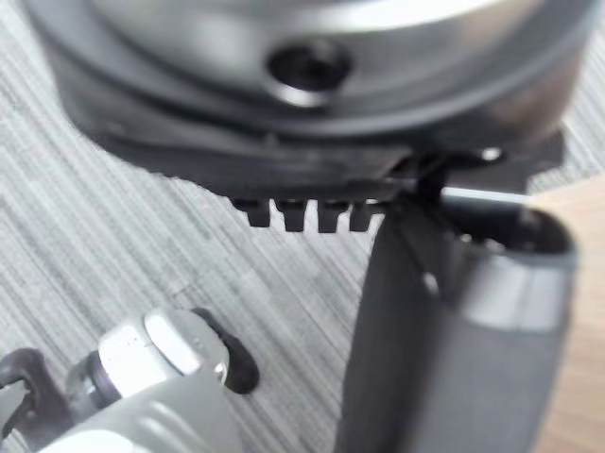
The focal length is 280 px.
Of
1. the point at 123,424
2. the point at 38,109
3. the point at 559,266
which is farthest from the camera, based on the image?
the point at 38,109

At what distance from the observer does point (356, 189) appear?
2.44 inches

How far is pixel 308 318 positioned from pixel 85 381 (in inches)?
16.17

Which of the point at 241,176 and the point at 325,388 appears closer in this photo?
the point at 241,176

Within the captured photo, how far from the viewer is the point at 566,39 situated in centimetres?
3.6

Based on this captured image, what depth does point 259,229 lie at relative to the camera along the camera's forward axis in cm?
58.6

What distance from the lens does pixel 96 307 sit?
19.81 inches

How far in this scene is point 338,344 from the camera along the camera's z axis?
0.615m

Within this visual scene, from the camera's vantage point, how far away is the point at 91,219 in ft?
1.673

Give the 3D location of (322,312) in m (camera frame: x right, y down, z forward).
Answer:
(0.016, 0.151, 0.610)

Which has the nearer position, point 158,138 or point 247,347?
point 158,138

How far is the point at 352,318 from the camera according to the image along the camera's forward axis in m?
0.627

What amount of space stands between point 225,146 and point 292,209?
6.8cm

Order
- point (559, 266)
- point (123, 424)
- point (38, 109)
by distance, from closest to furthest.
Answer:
1. point (559, 266)
2. point (123, 424)
3. point (38, 109)

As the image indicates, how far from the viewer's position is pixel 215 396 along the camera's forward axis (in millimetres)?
227

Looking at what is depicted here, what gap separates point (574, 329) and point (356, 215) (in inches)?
13.66

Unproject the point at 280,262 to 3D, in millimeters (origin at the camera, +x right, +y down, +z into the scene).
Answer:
(-74, 42, 593)

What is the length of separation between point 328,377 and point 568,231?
2.066 feet

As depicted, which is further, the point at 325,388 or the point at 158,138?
the point at 325,388

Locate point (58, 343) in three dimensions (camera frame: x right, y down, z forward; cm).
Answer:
(-44.5, 17.2, 48.5)

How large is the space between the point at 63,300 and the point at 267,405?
1.368 feet

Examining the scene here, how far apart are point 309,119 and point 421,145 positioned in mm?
19

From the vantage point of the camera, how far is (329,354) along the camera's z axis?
0.608 m
